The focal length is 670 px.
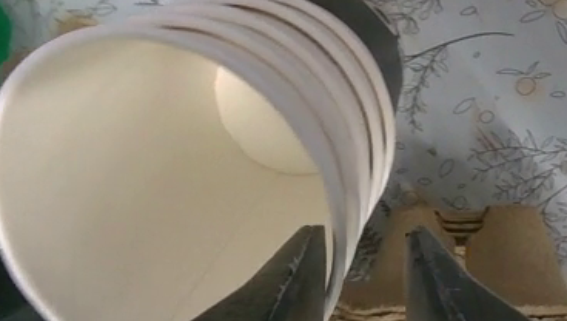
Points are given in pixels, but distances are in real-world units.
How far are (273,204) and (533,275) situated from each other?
0.338ft

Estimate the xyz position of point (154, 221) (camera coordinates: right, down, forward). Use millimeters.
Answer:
(-36, 17, 198)

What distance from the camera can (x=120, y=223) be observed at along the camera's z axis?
7.55 inches

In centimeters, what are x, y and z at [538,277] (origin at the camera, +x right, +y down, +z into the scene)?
(9.5, 4.4, 24.0)

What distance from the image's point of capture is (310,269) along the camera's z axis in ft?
0.395

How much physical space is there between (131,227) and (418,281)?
105 millimetres

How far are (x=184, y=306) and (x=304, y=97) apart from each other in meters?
0.075

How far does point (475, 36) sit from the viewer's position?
28.6 centimetres

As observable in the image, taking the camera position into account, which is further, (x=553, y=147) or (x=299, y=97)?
(x=553, y=147)

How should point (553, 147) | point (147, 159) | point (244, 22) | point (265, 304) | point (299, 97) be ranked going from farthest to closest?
point (553, 147) > point (147, 159) > point (244, 22) > point (299, 97) > point (265, 304)

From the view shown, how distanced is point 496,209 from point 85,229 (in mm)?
158

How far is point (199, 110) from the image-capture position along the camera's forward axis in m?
0.214

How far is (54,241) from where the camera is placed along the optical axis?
17.7 centimetres

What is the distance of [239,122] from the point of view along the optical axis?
0.723ft

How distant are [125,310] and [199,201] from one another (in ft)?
0.132

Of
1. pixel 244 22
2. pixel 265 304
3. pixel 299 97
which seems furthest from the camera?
pixel 244 22

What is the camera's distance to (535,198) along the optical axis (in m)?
0.302

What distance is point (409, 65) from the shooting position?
301 millimetres

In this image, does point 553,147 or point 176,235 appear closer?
point 176,235

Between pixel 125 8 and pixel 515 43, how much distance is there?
190mm

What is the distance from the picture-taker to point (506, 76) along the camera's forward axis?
0.942 ft

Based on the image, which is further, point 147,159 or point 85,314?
point 147,159

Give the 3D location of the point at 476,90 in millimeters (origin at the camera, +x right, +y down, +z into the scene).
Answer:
(88, -32, 294)
